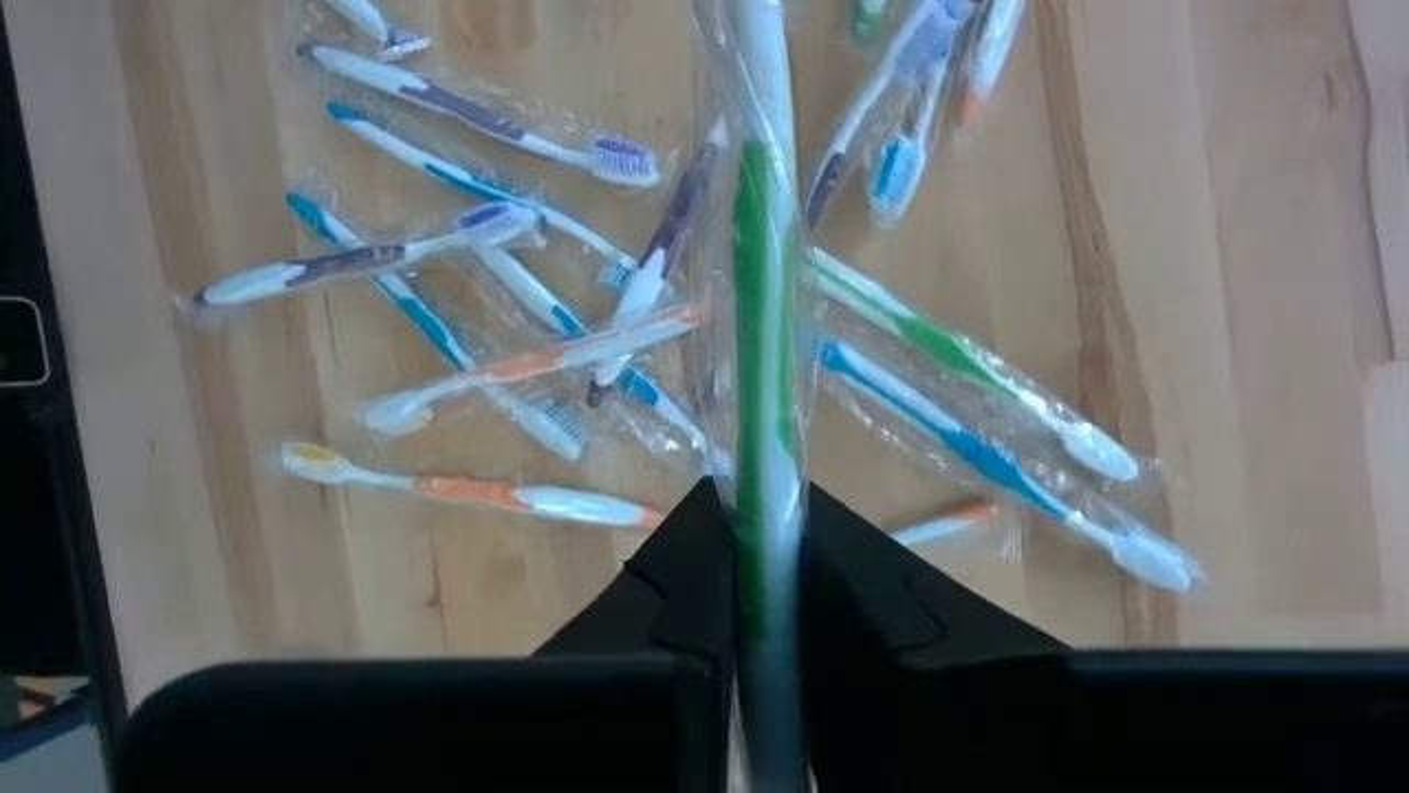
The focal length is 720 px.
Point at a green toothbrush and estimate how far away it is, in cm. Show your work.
Pixel: (848, 287)
Edge pixels: (810, 258), (1137, 474)
Size in the image = sqrt((1137 - 810)**2 + (474 - 258)**2) = 392 px
Actual size ~ 15.4 cm
Depth = focal length * actual size / size in the image = 720 * 15.4 / 392 = 28.3 cm
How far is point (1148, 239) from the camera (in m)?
0.282
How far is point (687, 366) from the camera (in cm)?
31.0
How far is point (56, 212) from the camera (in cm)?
35.8
